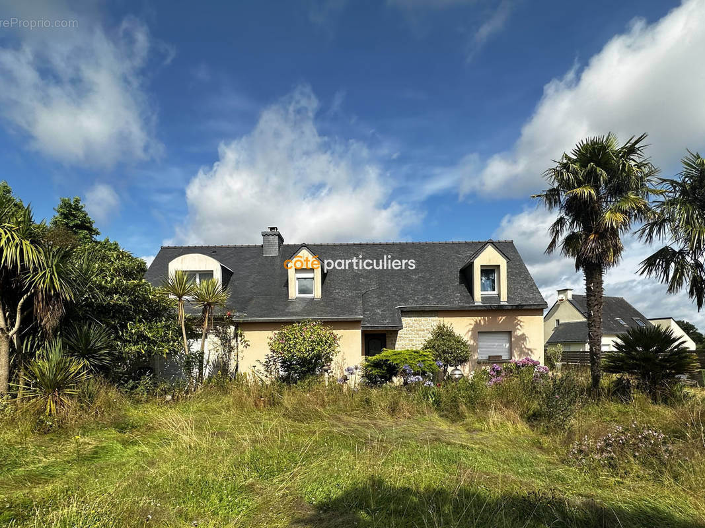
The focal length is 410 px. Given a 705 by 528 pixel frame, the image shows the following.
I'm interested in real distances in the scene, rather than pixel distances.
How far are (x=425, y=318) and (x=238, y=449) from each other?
1194cm

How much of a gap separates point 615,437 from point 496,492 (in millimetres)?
2745

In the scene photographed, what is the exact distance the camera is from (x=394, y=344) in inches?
672

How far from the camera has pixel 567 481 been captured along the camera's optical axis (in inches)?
213

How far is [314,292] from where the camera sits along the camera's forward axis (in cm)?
1693

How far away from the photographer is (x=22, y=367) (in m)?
8.31

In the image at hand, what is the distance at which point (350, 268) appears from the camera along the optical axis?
63.7 ft

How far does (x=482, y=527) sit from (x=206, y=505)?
2913 millimetres

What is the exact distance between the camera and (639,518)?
4.26 meters

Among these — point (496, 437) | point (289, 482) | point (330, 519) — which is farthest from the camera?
point (496, 437)

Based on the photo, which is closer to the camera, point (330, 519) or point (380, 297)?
point (330, 519)

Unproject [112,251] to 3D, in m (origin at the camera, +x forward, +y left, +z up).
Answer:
(11.58, 6.88, 0.34)

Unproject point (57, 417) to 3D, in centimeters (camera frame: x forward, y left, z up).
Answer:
(744, 544, -284)

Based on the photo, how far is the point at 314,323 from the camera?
1397cm

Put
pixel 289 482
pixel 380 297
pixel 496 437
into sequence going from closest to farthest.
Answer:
1. pixel 289 482
2. pixel 496 437
3. pixel 380 297

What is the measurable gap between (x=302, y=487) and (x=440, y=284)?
46.1ft

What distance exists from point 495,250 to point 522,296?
88.0 inches

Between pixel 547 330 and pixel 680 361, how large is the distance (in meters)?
32.7

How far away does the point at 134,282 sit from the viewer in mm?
10867

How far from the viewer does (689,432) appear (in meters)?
6.29

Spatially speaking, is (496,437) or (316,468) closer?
(316,468)

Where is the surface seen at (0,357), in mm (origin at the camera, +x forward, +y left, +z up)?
(8038, 7028, -1871)

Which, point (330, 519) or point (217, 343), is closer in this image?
point (330, 519)
